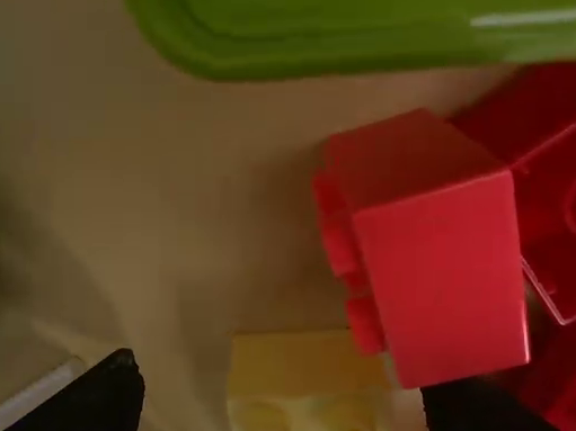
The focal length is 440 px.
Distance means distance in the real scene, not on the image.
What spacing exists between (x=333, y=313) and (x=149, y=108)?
0.059 meters

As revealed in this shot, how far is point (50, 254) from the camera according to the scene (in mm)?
93

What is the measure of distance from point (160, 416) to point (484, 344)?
0.087 metres

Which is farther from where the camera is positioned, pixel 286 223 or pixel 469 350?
pixel 286 223

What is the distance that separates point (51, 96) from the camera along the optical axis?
79mm

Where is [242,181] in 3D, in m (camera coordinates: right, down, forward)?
(-0.009, -0.007, 0.087)

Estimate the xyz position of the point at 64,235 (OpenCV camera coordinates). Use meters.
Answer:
(-0.047, 0.004, 0.091)

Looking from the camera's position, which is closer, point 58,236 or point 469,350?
point 469,350

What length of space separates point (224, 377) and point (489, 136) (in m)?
0.081

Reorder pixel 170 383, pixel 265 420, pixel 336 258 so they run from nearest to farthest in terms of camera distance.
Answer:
pixel 336 258
pixel 265 420
pixel 170 383

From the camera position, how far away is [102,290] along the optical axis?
3.85 inches

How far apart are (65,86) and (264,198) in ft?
0.138

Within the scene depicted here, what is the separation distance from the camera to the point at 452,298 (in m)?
0.061

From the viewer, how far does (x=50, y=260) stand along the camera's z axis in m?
0.094

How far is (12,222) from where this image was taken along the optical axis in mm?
90

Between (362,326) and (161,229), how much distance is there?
1.86 inches

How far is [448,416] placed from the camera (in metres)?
0.082

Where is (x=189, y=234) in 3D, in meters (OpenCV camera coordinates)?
(-0.021, 0.004, 0.092)

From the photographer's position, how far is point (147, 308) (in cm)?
10.0

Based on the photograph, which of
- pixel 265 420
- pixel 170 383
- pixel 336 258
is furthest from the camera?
pixel 170 383

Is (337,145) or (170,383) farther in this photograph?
(170,383)

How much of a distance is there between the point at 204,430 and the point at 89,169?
7.7cm

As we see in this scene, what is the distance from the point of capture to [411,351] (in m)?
0.065
